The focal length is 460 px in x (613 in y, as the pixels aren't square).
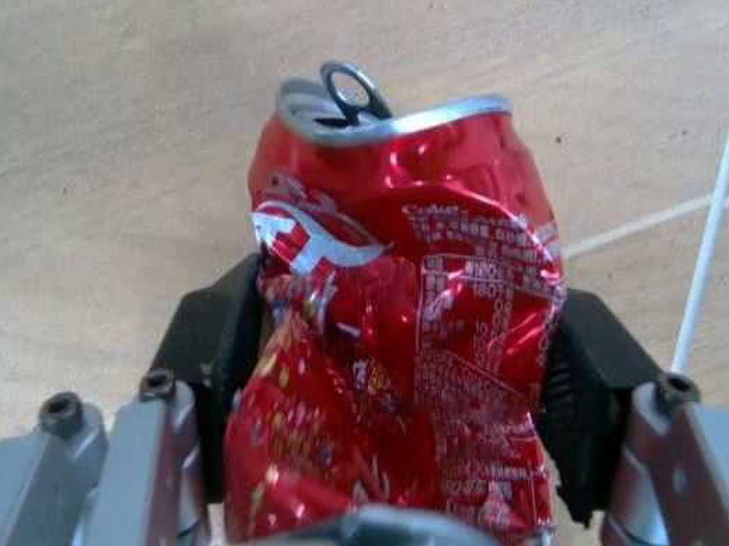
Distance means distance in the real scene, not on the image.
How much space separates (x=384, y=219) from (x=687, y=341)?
102 millimetres

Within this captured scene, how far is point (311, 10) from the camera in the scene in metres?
0.15

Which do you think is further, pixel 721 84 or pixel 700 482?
pixel 721 84

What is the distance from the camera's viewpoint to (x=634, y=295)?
0.14 m

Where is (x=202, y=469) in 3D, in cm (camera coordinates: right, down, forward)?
(-3.4, 3.1, 9.3)

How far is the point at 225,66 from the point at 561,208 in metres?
0.11

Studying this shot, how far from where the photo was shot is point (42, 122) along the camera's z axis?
0.14m

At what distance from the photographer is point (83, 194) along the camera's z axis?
0.13m

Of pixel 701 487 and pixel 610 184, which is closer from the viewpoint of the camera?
pixel 701 487

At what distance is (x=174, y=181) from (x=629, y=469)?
0.427 ft

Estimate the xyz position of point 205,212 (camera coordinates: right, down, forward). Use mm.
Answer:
(-49, -14, 136)

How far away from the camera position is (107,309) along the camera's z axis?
12.8 cm

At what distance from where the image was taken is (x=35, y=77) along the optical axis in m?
0.14

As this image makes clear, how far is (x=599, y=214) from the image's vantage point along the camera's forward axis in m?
0.15

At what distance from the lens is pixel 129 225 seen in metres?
0.13

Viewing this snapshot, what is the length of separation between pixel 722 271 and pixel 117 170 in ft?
0.62

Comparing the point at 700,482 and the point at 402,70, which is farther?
the point at 402,70
